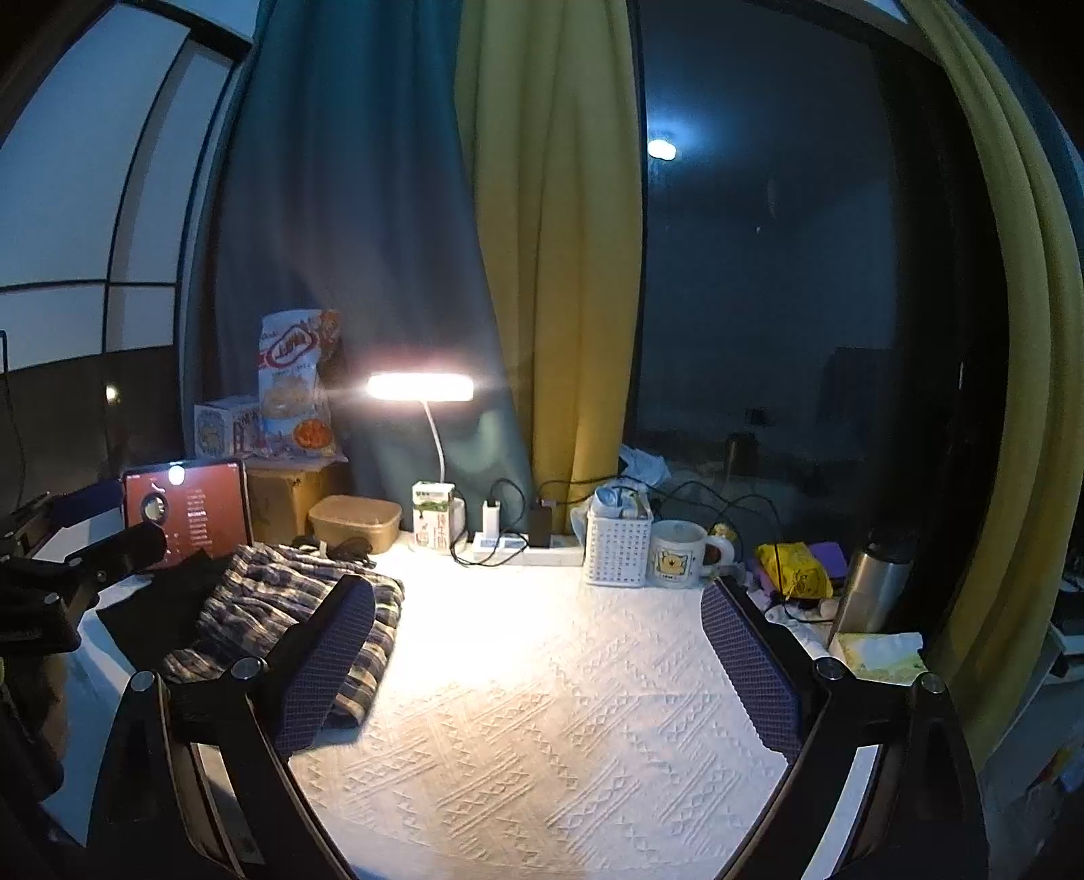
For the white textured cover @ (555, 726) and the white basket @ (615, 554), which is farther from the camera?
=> Probably the white basket.
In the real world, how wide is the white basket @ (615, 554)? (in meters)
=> Probably around 0.094m.
